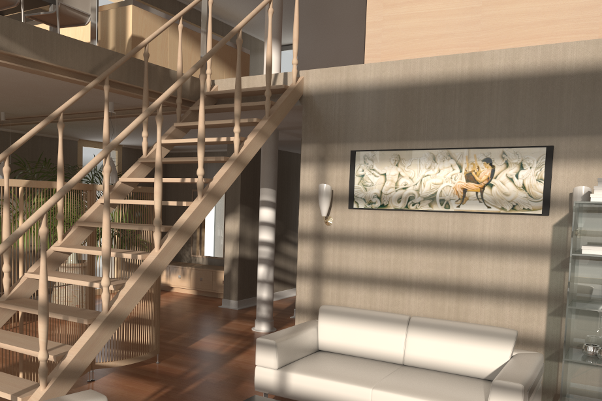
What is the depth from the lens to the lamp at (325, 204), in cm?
492.0
